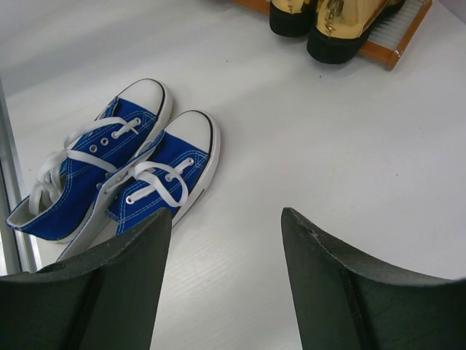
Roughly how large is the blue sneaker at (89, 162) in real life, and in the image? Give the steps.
Physical span ≈ 23.9 cm
Edge pixels: (32, 234), (154, 81)
Apparent span = sqrt((154 - 32)^2 + (234 - 81)^2) = 196 px
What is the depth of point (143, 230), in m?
0.109
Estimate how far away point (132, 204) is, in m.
0.312
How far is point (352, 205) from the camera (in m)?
0.351
